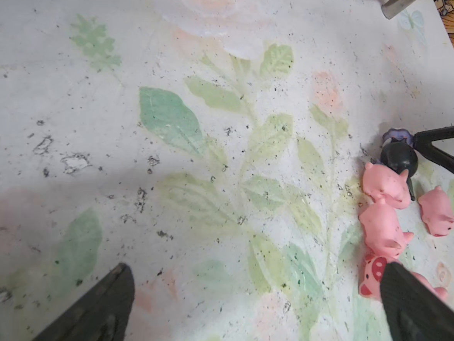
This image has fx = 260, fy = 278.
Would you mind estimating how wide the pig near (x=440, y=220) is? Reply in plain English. Around 33 mm, I'd say.
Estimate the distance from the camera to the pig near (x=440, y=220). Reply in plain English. Somewhere near 275 mm.
